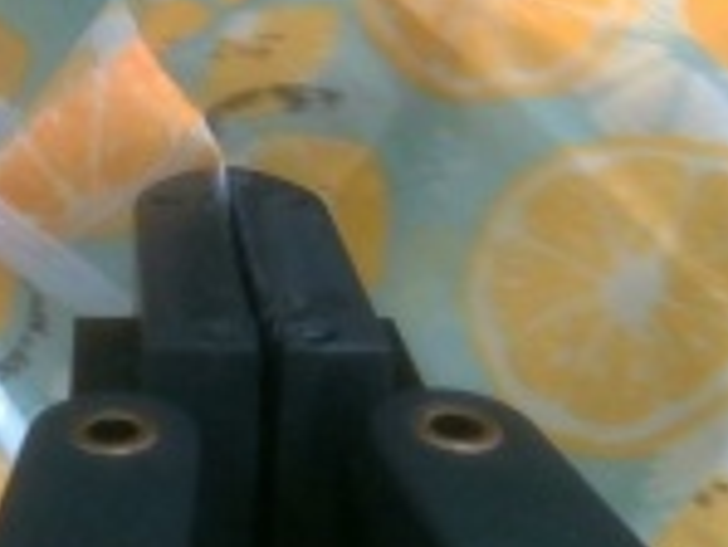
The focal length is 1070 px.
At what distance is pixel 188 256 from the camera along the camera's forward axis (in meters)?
0.09

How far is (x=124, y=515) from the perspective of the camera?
2.47 inches

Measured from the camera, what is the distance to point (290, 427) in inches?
3.16

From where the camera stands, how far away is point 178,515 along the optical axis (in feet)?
0.21

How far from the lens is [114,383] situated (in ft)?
0.28

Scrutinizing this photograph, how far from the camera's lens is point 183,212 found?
0.354 ft

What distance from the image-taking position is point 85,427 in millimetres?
71

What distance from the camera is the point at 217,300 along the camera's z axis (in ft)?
0.28

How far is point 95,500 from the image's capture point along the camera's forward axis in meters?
0.06
